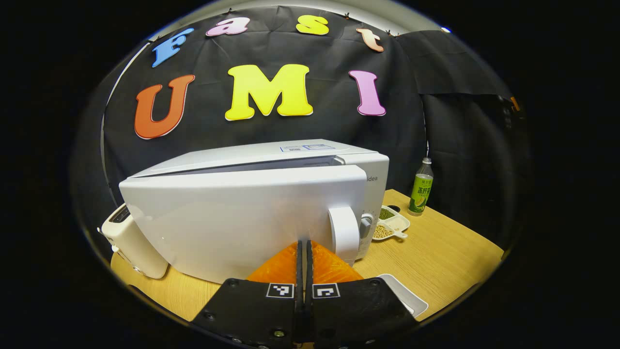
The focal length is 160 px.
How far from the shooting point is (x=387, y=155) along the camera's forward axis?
67.9 cm

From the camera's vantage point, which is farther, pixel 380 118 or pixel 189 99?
pixel 380 118

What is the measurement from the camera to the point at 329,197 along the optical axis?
0.439ft

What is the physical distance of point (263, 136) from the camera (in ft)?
1.75

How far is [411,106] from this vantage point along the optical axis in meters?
0.63

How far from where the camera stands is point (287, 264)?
0.10 m

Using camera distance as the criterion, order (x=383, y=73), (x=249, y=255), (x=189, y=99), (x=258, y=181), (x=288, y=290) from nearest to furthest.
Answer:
(x=288, y=290) < (x=258, y=181) < (x=249, y=255) < (x=189, y=99) < (x=383, y=73)

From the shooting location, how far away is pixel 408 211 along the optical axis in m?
0.42

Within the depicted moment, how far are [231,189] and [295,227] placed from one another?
0.229ft

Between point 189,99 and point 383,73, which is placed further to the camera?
point 383,73

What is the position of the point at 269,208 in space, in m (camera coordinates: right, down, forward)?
(-0.033, 0.030, 0.126)

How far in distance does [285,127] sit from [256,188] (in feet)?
1.60

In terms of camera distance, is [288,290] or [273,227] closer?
[288,290]

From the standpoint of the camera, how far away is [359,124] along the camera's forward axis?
2.048ft

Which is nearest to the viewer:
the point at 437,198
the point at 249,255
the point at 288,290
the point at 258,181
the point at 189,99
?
the point at 288,290

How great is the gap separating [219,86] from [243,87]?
99 millimetres

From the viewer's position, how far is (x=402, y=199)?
1.682 ft

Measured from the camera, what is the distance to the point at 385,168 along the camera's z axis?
0.19 meters

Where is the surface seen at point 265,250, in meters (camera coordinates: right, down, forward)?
(-0.045, 0.088, 0.143)

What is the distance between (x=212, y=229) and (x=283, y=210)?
3.05 inches

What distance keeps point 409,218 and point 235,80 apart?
2.679ft

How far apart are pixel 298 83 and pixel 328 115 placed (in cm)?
20.0

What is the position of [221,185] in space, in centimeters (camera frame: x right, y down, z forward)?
(-7.1, 0.8, 11.3)
